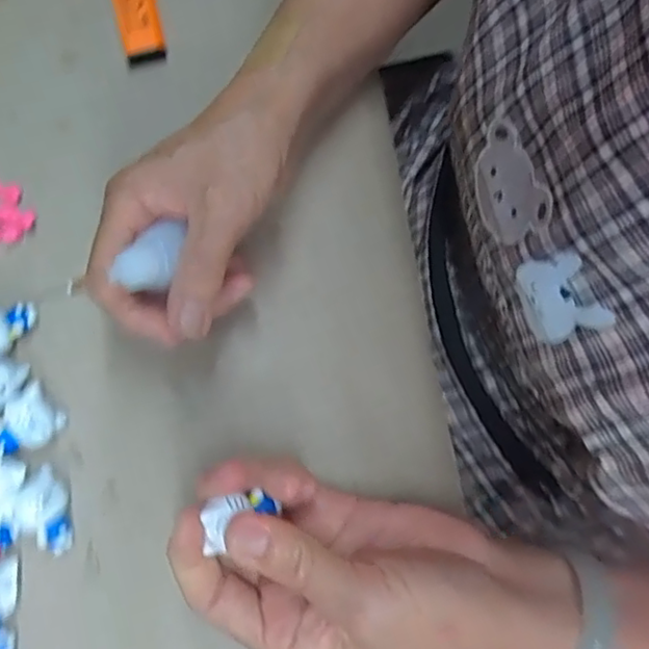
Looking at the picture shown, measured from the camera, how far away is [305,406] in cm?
33.0

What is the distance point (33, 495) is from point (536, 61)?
0.917 feet

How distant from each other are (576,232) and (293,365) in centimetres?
14.7

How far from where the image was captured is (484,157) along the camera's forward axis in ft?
0.945

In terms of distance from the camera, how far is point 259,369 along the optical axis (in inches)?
12.80

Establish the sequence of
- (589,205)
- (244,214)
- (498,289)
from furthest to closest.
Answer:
(498,289), (244,214), (589,205)

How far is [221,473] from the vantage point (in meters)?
0.263

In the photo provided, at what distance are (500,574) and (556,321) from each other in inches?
3.93

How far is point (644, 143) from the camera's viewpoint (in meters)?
0.213

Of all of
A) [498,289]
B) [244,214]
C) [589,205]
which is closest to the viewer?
[589,205]

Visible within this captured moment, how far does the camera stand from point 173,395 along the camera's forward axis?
0.314m

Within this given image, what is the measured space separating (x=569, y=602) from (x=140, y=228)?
0.223m

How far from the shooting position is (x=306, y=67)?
290 mm

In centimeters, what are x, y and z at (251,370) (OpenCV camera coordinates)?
(-3.8, 2.3, 32.4)

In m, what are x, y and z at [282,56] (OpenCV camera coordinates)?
(-0.020, -0.122, 0.288)

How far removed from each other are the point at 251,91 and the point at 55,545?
22.3 centimetres

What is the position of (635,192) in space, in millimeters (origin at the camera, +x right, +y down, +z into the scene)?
(100, -43, 222)

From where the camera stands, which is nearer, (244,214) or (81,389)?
(244,214)

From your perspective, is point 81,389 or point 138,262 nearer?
point 138,262

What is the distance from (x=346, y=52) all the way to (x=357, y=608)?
24.6 cm

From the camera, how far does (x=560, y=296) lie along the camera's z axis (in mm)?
264

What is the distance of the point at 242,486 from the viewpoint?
261 mm
